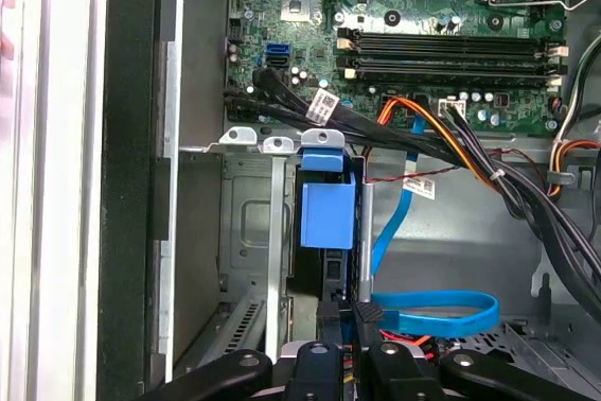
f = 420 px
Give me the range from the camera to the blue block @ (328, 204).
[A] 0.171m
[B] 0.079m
A
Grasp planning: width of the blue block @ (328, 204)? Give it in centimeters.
2.1cm
